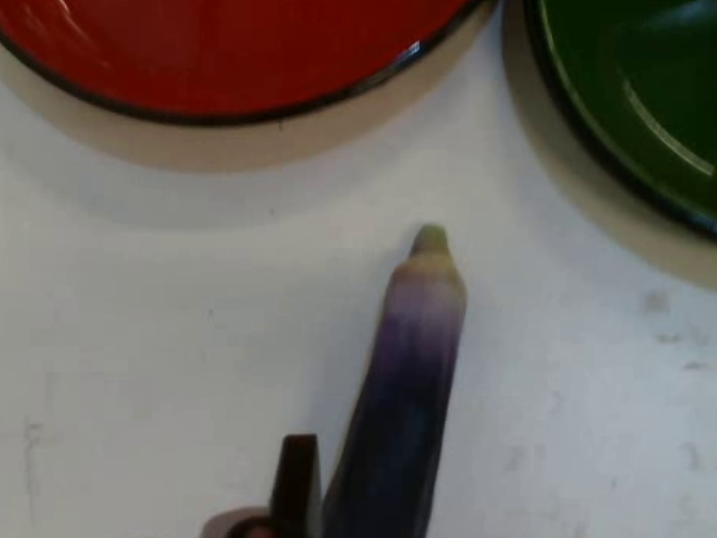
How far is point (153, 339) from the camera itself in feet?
1.180

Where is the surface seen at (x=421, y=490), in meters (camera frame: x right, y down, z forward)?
(0.020, 0.072, 0.299)

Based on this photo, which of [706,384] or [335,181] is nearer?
[706,384]

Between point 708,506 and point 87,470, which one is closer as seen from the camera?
point 708,506

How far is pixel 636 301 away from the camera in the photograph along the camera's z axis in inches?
13.47

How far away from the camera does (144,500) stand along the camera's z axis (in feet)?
1.122

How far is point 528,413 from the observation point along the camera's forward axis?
335mm

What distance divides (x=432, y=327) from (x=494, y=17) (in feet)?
0.455

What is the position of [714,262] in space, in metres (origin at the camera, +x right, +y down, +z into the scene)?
(0.129, -0.002, 0.343)

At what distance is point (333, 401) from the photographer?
1.130 feet

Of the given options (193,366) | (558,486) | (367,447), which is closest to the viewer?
(367,447)

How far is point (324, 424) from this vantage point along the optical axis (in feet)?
1.123

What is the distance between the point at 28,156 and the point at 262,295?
119mm

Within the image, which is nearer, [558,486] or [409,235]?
[558,486]

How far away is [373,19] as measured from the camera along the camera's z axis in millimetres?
385

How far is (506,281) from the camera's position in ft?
1.148

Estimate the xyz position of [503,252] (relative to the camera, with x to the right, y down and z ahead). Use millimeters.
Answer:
(55, -6, 353)

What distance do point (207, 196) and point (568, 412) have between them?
0.163m

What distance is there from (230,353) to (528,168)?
0.135 metres

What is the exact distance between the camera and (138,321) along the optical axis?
363 mm

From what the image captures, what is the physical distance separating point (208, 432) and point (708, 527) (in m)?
0.179

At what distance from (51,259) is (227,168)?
7.9 centimetres

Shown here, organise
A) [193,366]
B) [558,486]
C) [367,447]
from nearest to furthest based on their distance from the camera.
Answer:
[367,447]
[558,486]
[193,366]
